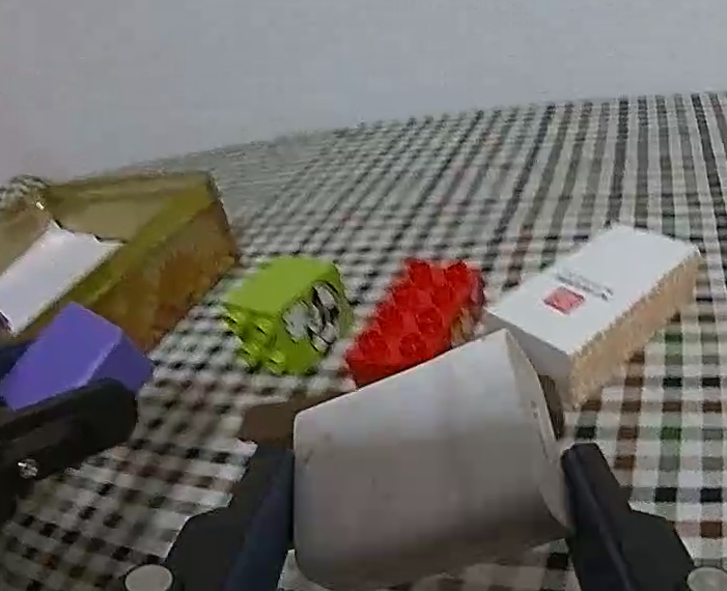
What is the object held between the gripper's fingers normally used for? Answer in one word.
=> Drinking
So is the surface at (x=696, y=32) further from the camera than 70 cm, would you say?
=> No
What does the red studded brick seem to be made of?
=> It seems to be made of plastic.
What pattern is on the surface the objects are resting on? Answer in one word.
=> Checked
